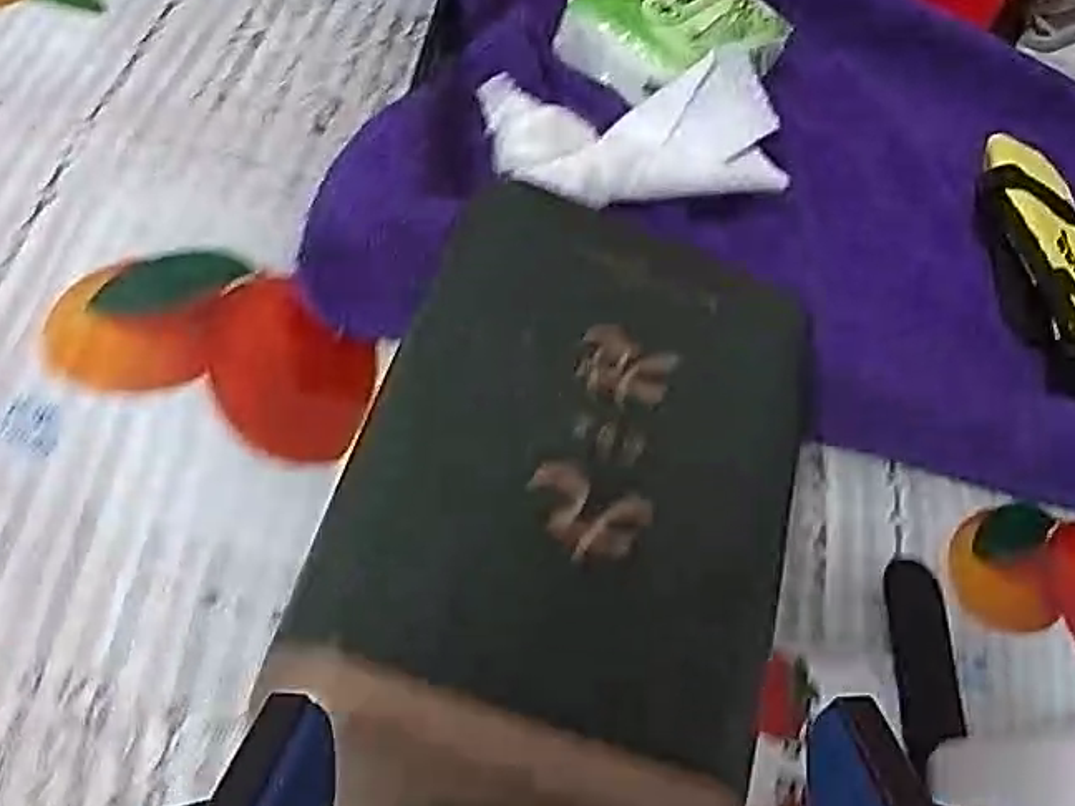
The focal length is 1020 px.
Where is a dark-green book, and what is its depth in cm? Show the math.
Location: (536, 596)
Edges: (345, 468), (772, 623)
Size in pixels = √((772 − 345)² + (623 − 468)²) = 454 px
Real size ≈ 7.6 cm
Distance = focal length × real size ÷ size in pixels = 1020 × 7.6 ÷ 454 = 17.1 cm
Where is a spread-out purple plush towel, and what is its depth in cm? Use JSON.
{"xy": [886, 95], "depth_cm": 38.0}
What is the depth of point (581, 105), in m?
0.306
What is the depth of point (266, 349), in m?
0.237
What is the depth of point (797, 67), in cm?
36.9
